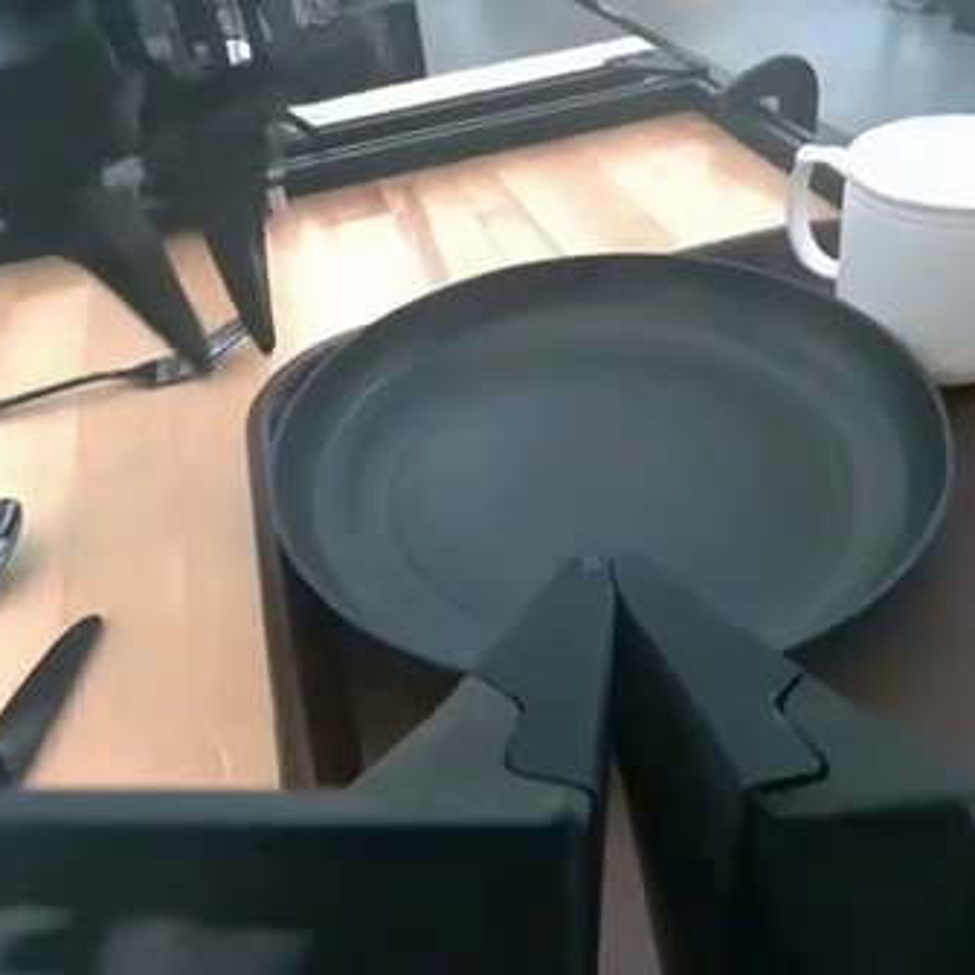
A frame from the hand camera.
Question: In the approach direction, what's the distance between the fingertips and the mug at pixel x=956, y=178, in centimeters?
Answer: 28 centimeters.

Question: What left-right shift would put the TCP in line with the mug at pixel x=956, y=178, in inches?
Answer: Right: 6 inches.

